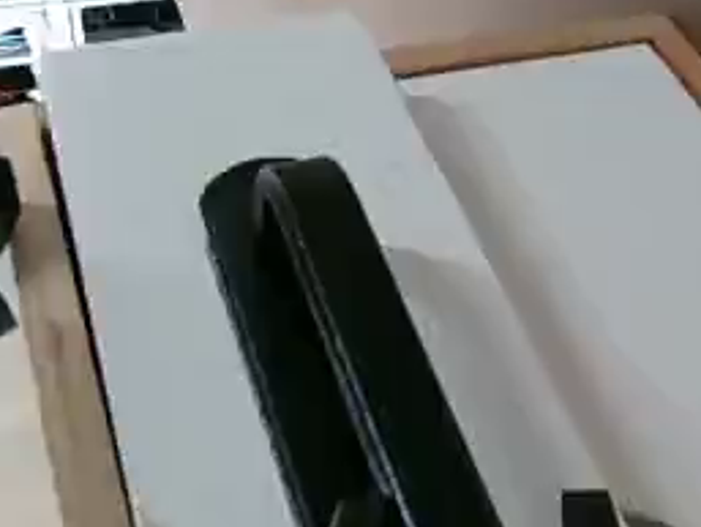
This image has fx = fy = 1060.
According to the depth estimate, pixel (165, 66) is 10.9 in from the camera.
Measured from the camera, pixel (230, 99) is 10.5 in away.
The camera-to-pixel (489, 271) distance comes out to 9.1 in.
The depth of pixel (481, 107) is 11.9 in.
